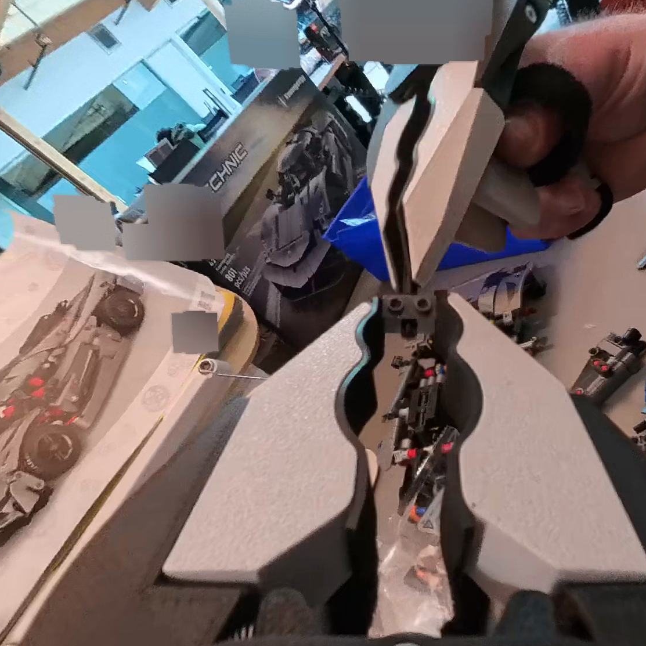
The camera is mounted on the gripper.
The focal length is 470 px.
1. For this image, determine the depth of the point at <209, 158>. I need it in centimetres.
About 61.0 centimetres
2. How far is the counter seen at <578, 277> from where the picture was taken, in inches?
About 15.1 inches
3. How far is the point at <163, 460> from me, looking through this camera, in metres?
About 0.337 metres
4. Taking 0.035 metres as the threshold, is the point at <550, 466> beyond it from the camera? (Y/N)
Y
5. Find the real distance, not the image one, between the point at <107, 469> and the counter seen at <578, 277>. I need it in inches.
About 15.4 inches
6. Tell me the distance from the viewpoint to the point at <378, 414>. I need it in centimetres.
About 47.0 centimetres
